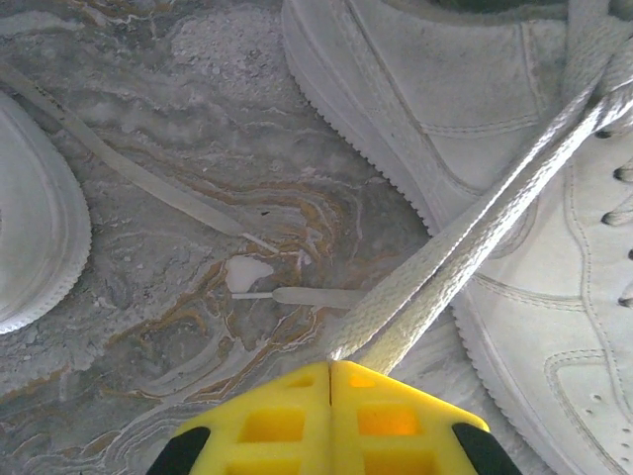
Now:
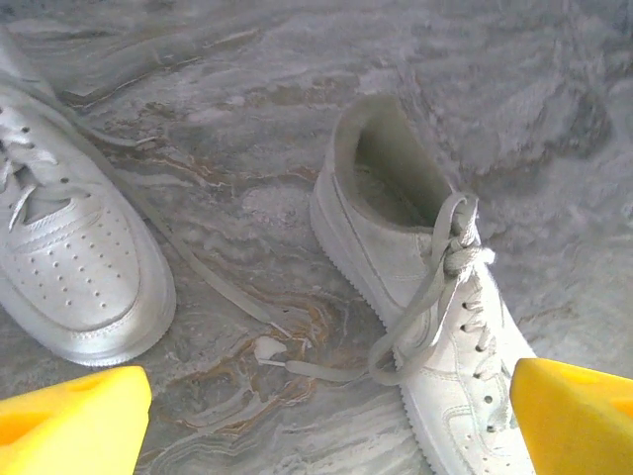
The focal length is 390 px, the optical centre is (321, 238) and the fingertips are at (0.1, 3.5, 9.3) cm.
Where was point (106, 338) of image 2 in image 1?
out of view
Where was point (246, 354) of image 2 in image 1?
[215, 286]
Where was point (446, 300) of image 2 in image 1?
[577, 167]
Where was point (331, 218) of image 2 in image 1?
[322, 36]
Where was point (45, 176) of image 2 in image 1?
out of view
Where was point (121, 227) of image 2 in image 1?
out of view
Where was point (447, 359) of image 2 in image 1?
[564, 275]
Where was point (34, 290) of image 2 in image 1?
out of view
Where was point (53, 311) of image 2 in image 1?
out of view
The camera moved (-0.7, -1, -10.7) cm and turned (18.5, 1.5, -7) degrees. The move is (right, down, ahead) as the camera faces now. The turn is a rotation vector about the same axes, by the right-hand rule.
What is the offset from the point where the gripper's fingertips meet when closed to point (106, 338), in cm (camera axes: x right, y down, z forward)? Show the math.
In image 1: out of view, so can't triangulate
Depth ~ 22.0 cm
Right of the camera ~ -12.3 cm
Down from the camera ~ 5.8 cm
From the fingertips = (right, down, depth) - fingertips = (-12.3, 5.8, 22.0) - (0.1, 3.5, 9.3) = (-12.4, 2.3, 12.7) cm
Would closing now pinch that exact spot? no
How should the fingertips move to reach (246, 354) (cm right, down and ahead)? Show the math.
In image 1: (215, 286)
Lens distortion: small
With the camera's turn undone = (215, 286) rotated by (-18.5, -1.5, 7) degrees = (180, 409)
Parallax in x = 180 - 246 = -66 px
Pixels from centre = 180 - 321 = -141 px
Depth = (focal length * move right - pixels from centre * move ahead) / parallax = (390 * (-0.7) - (-141) * (-10.7)) / (-66) = (-273 - 1508.7) / (-66) = -1781.7 / (-66) = 27.0 cm
Right of the camera = (x - centre x) * depth / focal length = (246 - 321) * 27.0 / 390 = -5.2 cm
Down from the camera = (y - centre y) * depth / focal length = (354 - 238) * 27.0 / 390 = 8.0 cm
From the fingertips = (right, down, depth) - fingertips = (-5.2, 8.0, 27.0) - (0.1, 3.5, 9.3) = (-5.3, 4.5, 17.7) cm
Would closing now pinch that exact spot? no
